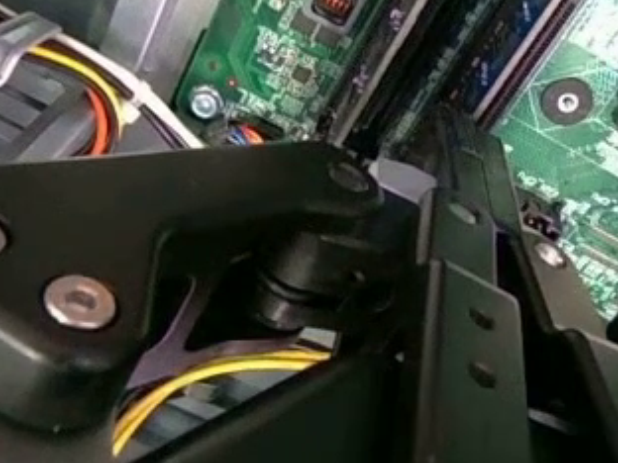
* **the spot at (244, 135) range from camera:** 19cm
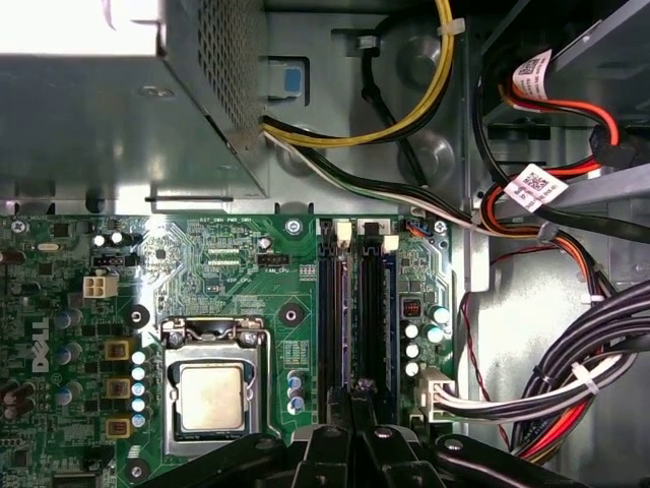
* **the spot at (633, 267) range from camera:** 16cm
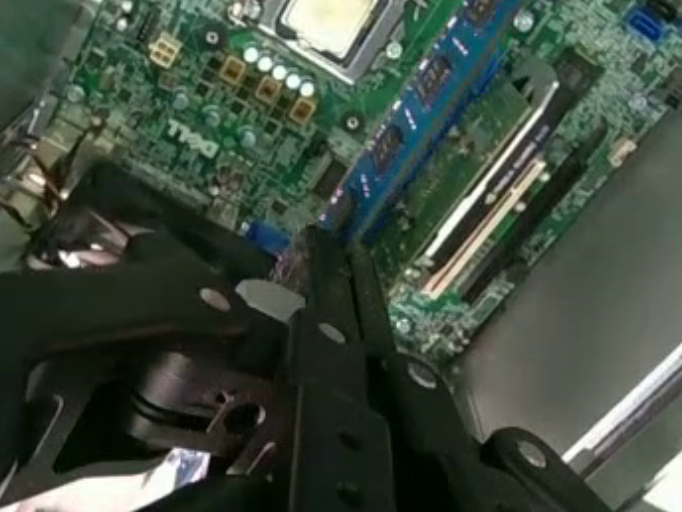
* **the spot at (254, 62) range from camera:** 36cm
